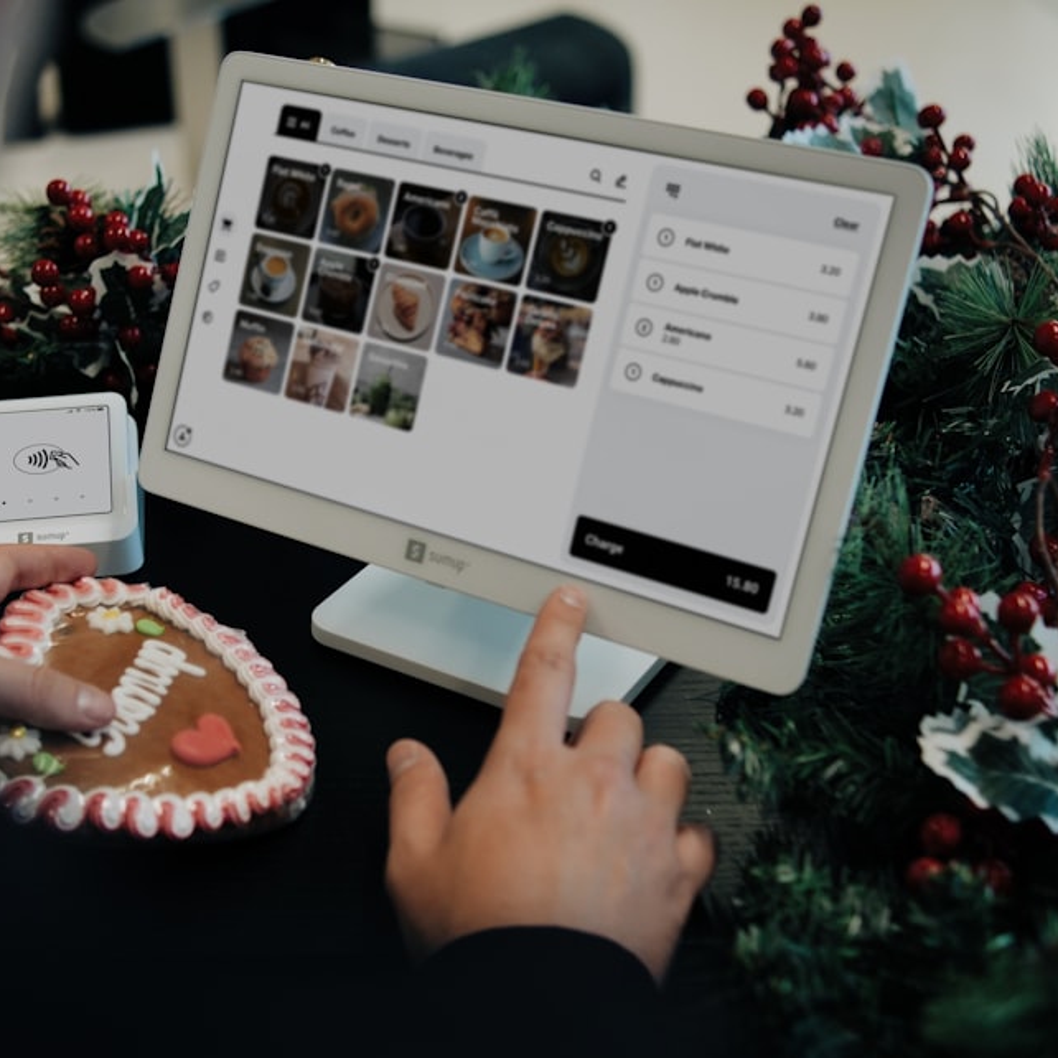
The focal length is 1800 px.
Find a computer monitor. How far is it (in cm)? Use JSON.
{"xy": [531, 368], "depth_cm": 78.4}
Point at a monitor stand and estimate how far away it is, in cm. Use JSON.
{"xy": [463, 640], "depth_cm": 84.2}
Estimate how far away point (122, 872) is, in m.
0.74
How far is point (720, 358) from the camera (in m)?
0.75
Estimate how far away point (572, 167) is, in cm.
77.2
